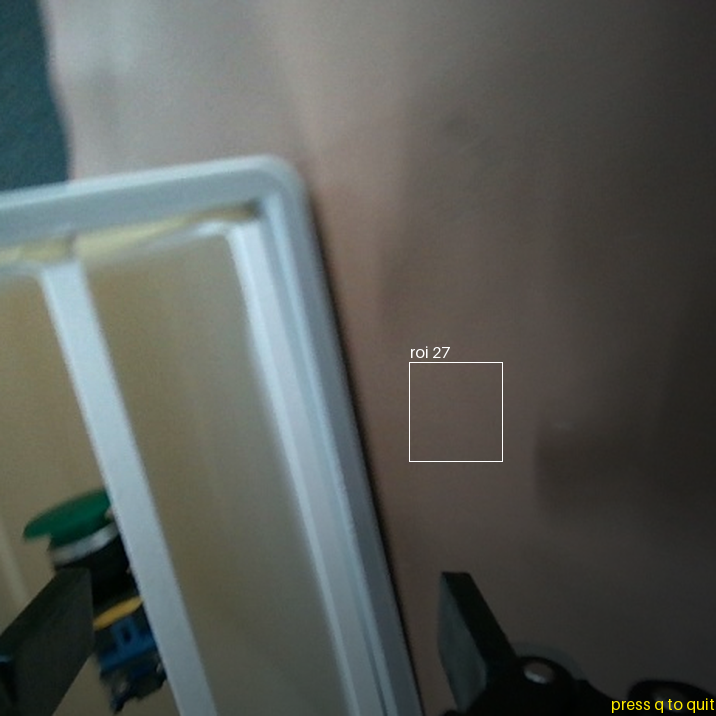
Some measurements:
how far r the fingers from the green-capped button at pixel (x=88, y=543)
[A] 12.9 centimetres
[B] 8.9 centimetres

B

